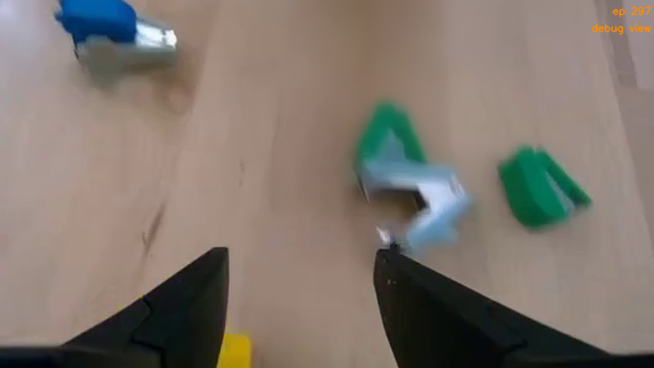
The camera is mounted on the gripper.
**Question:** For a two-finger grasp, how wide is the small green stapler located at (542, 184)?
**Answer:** about 3.7cm

